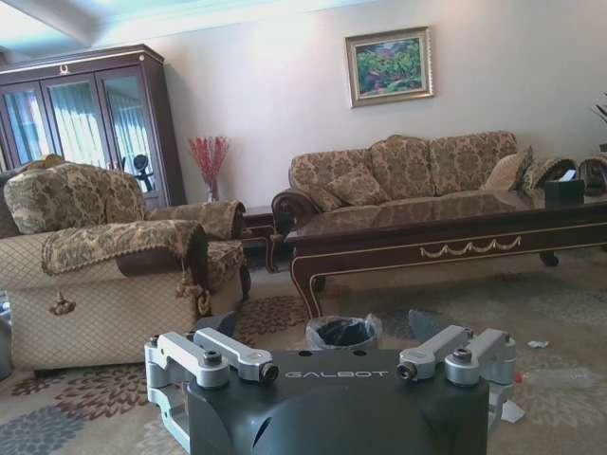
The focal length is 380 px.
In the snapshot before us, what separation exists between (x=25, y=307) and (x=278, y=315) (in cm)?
120.4

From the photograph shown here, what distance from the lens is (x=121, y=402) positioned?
143.1 cm

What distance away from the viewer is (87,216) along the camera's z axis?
5.899 ft

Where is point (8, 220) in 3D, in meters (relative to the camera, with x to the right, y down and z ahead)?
(-1.275, -0.054, 1.583)

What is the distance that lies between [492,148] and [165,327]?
3005 mm

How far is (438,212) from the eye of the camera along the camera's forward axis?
6.101ft

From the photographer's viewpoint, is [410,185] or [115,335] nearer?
[115,335]

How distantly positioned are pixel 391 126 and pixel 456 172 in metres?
0.769

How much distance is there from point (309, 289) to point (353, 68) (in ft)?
8.395

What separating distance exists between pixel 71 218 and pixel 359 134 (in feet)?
8.713

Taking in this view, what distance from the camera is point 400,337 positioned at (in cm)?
169.0

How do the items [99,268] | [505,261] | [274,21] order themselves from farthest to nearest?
[274,21] > [505,261] > [99,268]

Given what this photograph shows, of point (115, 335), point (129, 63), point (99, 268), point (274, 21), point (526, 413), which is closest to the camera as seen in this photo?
point (526, 413)

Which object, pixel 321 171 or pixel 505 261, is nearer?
pixel 505 261

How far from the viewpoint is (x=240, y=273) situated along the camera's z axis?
7.785 ft

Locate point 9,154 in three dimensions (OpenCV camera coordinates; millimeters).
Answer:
(-2764, -739, 3452)

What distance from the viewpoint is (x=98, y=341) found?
162.0 cm

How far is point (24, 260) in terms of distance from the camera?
144.7 cm

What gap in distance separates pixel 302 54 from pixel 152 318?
113.78 inches

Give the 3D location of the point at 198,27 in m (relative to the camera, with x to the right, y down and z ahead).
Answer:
(-1.024, -1.971, 3.540)

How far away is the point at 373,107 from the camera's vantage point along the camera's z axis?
3.569 metres

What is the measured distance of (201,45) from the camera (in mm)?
3567

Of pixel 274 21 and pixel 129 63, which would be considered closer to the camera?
pixel 129 63
